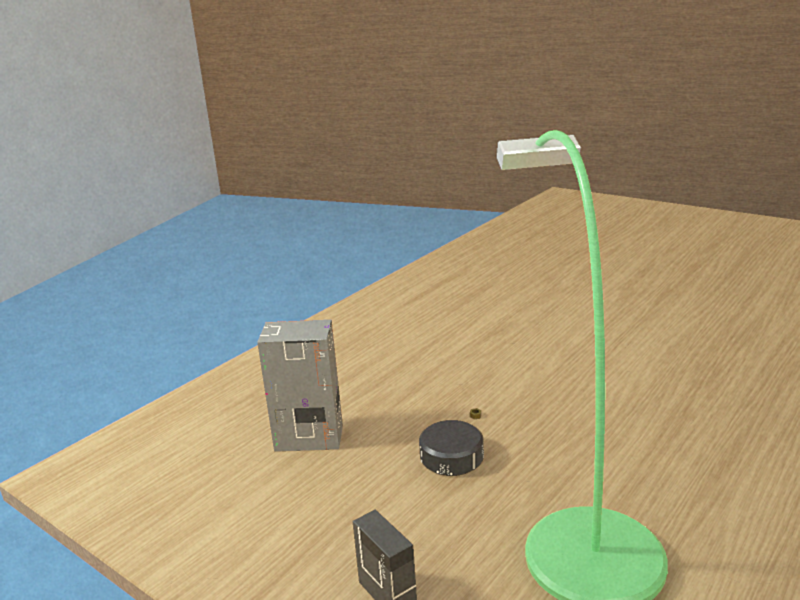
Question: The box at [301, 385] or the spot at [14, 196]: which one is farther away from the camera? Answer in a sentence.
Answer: The spot at [14, 196] lies farther out.

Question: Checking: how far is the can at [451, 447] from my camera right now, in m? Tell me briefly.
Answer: Roughly 0.96 metres.

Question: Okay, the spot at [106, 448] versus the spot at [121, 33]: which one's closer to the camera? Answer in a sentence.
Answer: The spot at [106, 448] is nearer.

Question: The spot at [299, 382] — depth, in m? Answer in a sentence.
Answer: That's 0.99 metres.

